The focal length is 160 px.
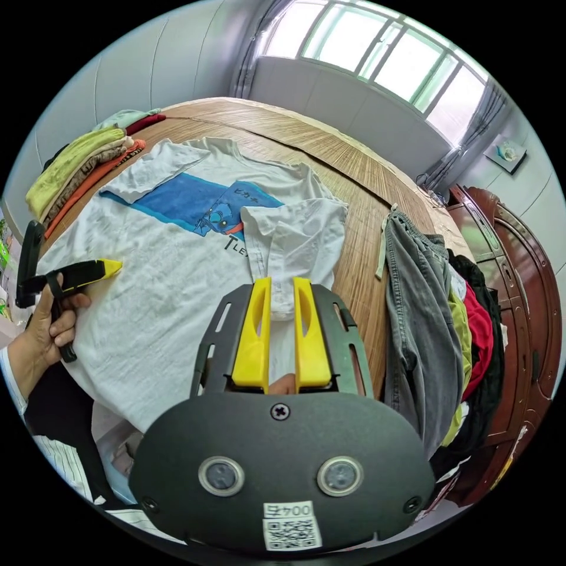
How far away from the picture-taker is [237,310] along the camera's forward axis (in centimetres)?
8.9

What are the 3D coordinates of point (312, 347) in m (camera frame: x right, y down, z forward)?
(0.012, 0.027, 0.071)

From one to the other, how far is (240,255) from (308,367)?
0.681 feet

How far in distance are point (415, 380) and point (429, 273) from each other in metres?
0.195

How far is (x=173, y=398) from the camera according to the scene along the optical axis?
13.7 centimetres

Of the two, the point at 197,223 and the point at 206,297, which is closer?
the point at 206,297

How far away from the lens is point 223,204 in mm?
262

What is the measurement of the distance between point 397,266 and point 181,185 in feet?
1.573

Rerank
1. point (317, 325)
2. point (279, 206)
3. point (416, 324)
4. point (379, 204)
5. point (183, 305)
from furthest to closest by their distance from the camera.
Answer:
1. point (379, 204)
2. point (279, 206)
3. point (416, 324)
4. point (183, 305)
5. point (317, 325)

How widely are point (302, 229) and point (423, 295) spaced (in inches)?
9.94

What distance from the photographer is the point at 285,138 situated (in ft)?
1.582

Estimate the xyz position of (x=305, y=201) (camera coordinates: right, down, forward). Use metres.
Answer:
(0.044, -0.180, 0.320)

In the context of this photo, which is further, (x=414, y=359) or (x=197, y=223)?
(x=197, y=223)

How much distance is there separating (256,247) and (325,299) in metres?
0.180

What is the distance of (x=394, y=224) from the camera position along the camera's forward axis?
363 millimetres

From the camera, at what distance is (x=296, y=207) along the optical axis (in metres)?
0.308

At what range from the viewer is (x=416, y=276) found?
255 millimetres

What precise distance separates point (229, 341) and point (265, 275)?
0.168m

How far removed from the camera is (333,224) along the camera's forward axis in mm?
303

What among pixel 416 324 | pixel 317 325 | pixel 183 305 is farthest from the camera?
pixel 416 324

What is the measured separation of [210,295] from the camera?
0.201 metres

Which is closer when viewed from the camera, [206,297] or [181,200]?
[206,297]

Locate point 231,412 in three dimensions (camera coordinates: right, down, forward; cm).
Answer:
(-1.8, 4.1, 4.3)
